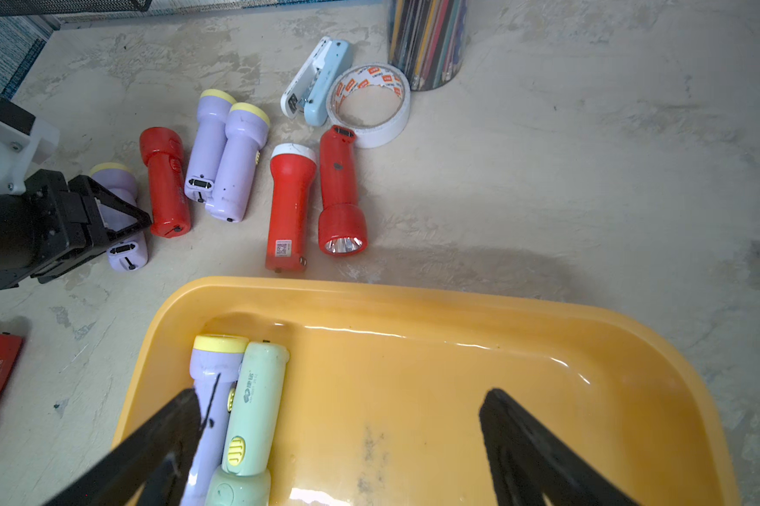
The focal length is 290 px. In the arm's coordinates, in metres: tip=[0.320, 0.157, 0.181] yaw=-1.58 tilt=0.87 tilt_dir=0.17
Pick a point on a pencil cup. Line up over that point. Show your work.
Pencil cup: at (427, 38)
Going straight down, the gripper lands at: (383, 389)
Error right in the image ≈ 0.061 m
Error up in the image ≈ 0.291 m
Image right, in the arm's axes = (cos(yaw), sin(yaw)) = (cos(-1.58), sin(-1.58)) = (-0.009, -1.000)
Image up, in the arm's axes = (-sin(yaw), cos(yaw)) = (1.000, -0.009)
Move = error right × image right + error up × image up = 0.061 × (-0.009, -1.000) + 0.291 × (1.000, -0.009) = (0.290, -0.064) m
Target = tip + move = (0.320, 0.157) + (0.290, -0.064) = (0.610, 0.093) m
Length of the move = √(0.290² + (-0.064)²) = 0.297 m
Lined up already (within 0.02 m)? 0.297 ≥ 0.02, so no
